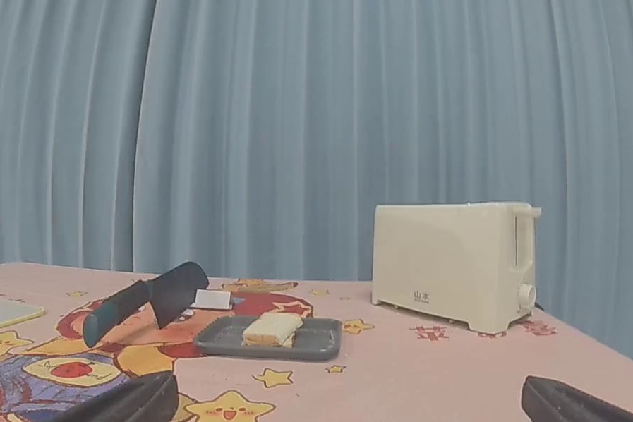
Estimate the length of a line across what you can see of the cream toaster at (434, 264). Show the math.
Real span: about 23.9 cm
Opposite edges: (373, 262), (535, 269)
Span in the image = sqrt((535 - 373)^2 + (269 - 262)^2) = 162 px
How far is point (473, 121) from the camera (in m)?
1.23
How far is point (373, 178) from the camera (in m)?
1.25
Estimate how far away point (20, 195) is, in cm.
129.1
